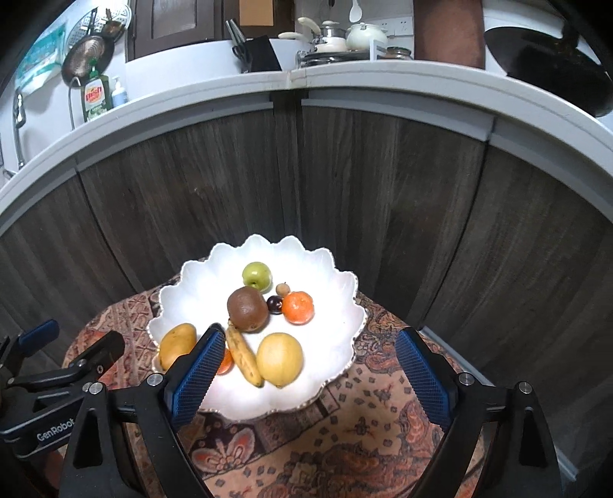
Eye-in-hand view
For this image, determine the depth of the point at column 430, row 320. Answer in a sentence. The point at column 430, row 320 sits 14.0 in from the camera.
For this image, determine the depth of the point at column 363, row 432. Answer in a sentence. Relative to the camera, the point at column 363, row 432 sits at a depth of 8.5 in.
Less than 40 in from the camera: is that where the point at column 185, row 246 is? Yes.
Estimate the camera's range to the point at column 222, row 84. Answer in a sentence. The scene depth at the point at column 222, row 84 is 11.8 in.
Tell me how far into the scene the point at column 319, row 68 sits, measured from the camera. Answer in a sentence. The estimated depth of the point at column 319, row 68 from the camera is 11.3 in.
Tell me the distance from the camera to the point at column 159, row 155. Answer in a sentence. The point at column 159, row 155 has a depth from the camera of 12.8 in.
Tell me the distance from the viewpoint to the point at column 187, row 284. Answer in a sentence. The distance between the lens and the point at column 187, row 284 is 13.1 in.
